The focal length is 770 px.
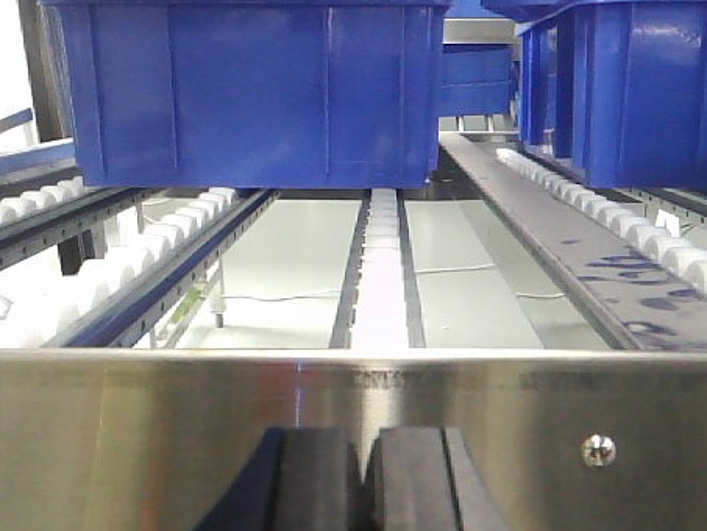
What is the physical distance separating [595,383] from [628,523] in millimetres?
40

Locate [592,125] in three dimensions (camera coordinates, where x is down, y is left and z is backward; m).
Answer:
(-0.123, -0.209, -0.678)

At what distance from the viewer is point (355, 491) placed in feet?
0.313

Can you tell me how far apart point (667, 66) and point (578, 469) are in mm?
526

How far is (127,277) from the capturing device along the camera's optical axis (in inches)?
15.35

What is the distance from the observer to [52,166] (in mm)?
818

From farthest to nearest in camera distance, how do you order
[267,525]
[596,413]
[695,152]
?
1. [695,152]
2. [596,413]
3. [267,525]

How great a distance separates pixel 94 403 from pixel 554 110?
0.775 metres

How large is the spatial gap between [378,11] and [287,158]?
149 mm

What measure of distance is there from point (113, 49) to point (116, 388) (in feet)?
1.733

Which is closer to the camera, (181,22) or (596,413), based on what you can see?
(596,413)

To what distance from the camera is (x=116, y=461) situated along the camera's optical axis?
21.2 centimetres

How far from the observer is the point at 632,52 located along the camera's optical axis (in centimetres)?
64.4

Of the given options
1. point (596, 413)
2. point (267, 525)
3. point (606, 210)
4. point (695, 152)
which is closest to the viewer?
point (267, 525)

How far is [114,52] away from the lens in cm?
66.7

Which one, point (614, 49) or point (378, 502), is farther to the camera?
point (614, 49)

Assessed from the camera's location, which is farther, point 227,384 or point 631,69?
point 631,69

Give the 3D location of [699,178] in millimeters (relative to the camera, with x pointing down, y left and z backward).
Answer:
(-76, -303, -680)

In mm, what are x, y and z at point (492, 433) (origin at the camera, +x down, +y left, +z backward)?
(46, -38, -212)

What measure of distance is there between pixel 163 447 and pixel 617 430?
12.4cm

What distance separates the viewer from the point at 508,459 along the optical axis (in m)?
0.212

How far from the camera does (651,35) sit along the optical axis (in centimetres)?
63.8

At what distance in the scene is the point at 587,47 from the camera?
2.170 feet
